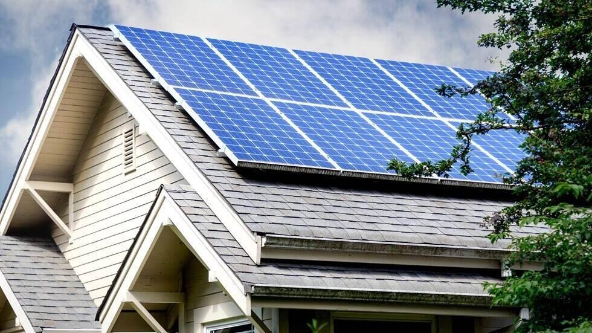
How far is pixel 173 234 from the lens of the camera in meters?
13.8

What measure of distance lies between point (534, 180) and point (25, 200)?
10.5 m

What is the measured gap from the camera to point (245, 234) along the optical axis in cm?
1227

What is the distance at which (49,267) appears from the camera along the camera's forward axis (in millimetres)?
17891

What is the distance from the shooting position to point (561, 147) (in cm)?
1109

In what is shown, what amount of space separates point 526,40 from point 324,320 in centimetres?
417

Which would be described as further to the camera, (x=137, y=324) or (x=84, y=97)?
(x=84, y=97)

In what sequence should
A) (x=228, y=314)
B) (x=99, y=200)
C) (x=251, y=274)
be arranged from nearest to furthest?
1. (x=251, y=274)
2. (x=228, y=314)
3. (x=99, y=200)

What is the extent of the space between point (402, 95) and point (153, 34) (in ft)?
14.8

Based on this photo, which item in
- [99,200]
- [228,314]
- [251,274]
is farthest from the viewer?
[99,200]

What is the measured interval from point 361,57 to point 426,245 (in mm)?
7798

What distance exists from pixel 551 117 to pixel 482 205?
4.31 meters

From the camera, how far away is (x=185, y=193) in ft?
44.2

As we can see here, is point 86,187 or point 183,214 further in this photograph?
point 86,187

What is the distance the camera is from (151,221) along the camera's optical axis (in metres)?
13.4

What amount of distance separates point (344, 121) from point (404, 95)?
243 cm

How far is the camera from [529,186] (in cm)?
1132

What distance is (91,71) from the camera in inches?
687

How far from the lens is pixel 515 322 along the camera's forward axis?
35.9 ft

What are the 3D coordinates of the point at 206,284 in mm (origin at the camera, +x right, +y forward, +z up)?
(-1253, 14445, -1646)

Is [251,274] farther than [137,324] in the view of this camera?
No

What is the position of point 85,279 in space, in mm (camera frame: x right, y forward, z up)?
(-3576, 17562, -1919)

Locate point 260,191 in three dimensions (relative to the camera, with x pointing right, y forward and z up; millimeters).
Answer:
(-464, 13586, -333)
